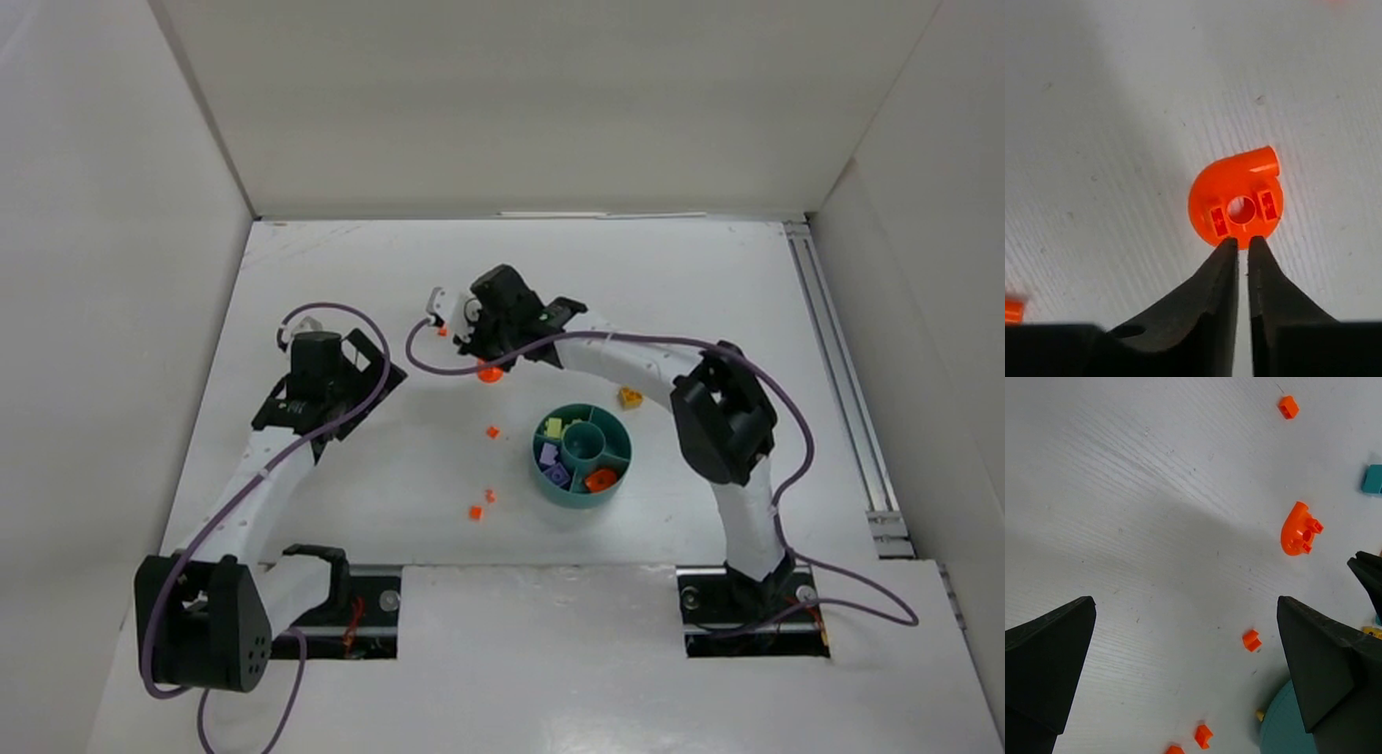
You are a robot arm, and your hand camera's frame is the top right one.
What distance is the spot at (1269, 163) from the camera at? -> The camera is 0.211m from the spot at (1269, 163).
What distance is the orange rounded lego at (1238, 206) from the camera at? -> The camera is 0.210m from the orange rounded lego at (1238, 206).
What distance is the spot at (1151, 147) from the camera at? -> The camera is 0.208m from the spot at (1151, 147).
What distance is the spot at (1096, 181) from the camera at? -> The camera is 0.209m from the spot at (1096, 181).
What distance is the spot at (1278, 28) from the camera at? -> The camera is 0.203m from the spot at (1278, 28).
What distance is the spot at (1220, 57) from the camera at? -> The camera is 0.204m from the spot at (1220, 57).
